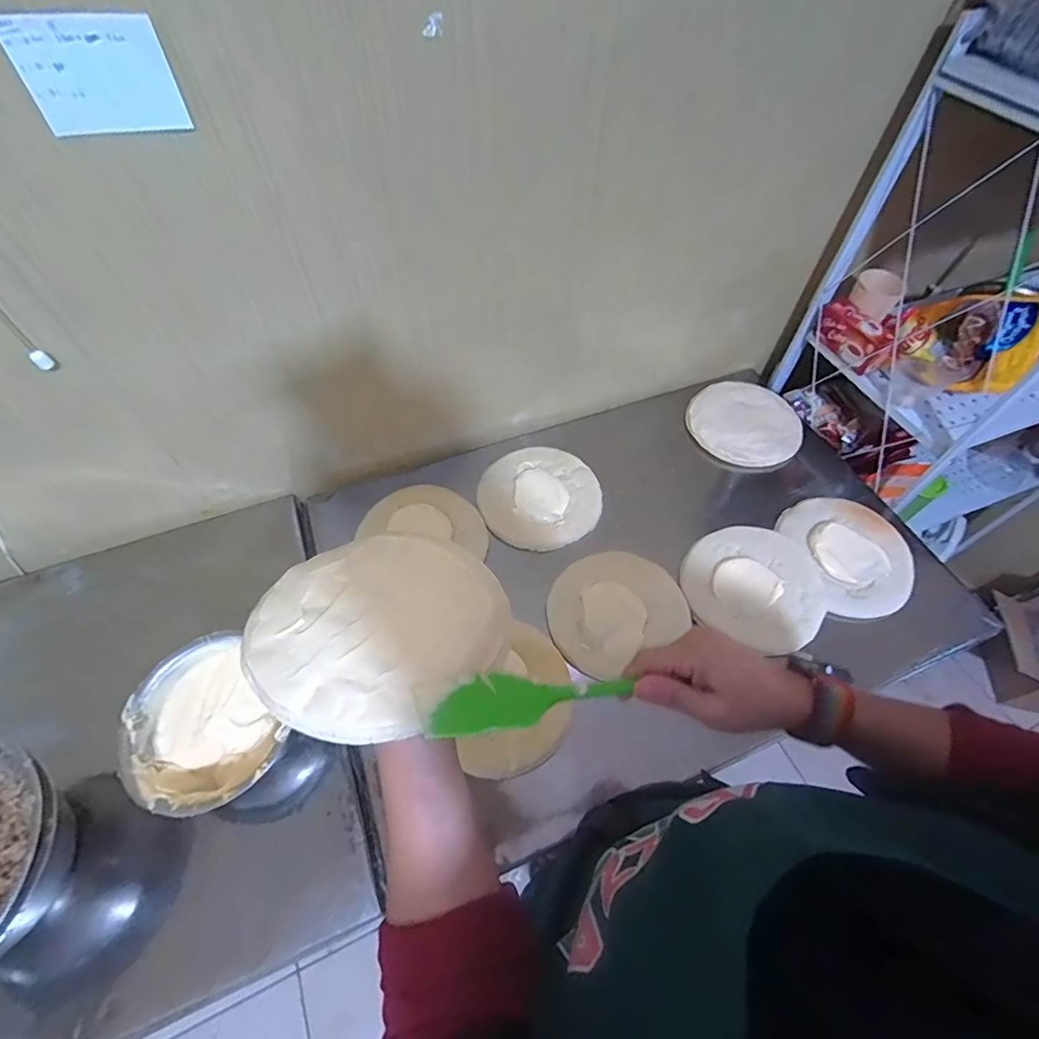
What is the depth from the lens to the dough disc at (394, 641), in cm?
38.4
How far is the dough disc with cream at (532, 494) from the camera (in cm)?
84.6
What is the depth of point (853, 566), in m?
0.761
